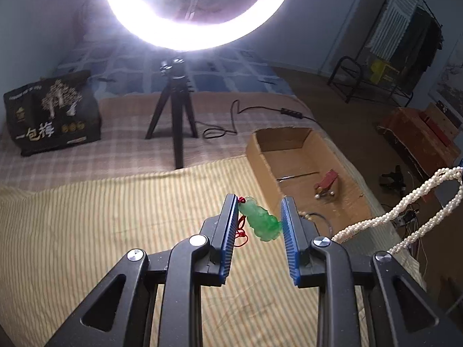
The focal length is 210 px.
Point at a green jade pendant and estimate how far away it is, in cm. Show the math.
Pixel: (265, 224)
Opposite edges: (251, 227), (267, 211)
Size in the image = √((267 - 251)² + (227 - 211)²) = 23 px
Physical size ≈ 1.5 cm
Depth = focal length · physical size / size in the image = 210 · 1.5 / 23 = 13.7 cm
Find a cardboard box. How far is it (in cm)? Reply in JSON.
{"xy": [287, 151], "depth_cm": 48.6}
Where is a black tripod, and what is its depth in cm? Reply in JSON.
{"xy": [175, 89], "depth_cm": 30.2}
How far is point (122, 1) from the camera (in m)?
0.161
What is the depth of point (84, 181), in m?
0.273
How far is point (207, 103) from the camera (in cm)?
54.0
